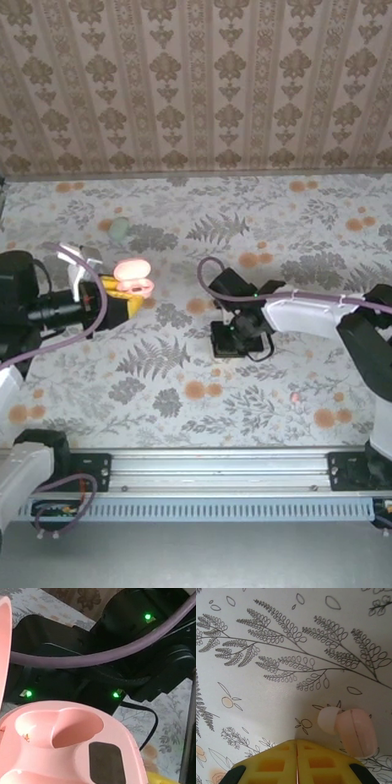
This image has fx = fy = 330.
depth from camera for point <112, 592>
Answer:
32.5 inches
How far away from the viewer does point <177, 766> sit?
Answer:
22.1 inches
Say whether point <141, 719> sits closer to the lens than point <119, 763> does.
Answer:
no
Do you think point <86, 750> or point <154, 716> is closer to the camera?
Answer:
point <86, 750>
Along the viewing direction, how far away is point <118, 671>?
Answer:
10.5 inches
